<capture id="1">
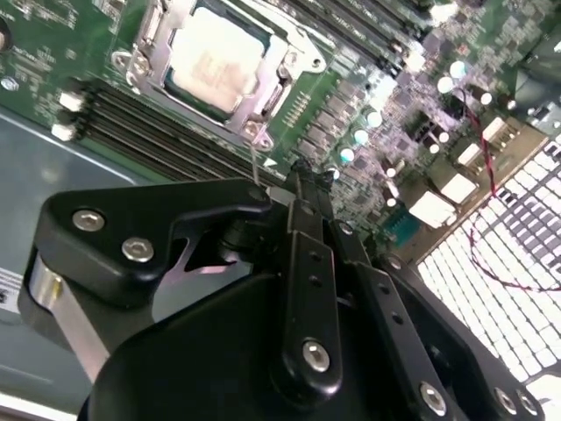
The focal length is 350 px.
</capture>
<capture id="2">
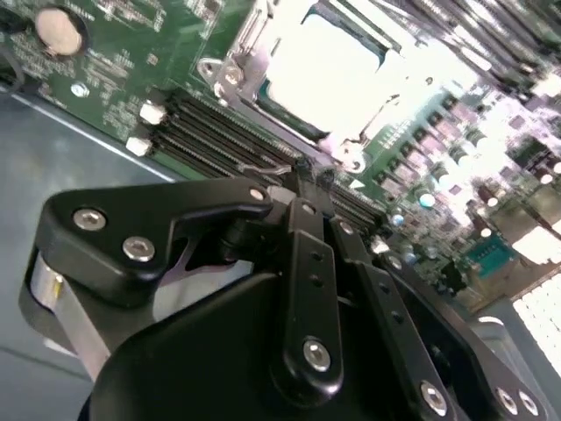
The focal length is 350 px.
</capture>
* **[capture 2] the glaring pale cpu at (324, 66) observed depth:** 0.161 metres
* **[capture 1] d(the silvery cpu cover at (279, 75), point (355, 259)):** 0.126 metres
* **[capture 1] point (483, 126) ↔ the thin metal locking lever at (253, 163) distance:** 0.137 metres
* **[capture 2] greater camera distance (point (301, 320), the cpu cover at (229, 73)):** the cpu cover at (229, 73)
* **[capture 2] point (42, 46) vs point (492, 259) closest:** point (42, 46)
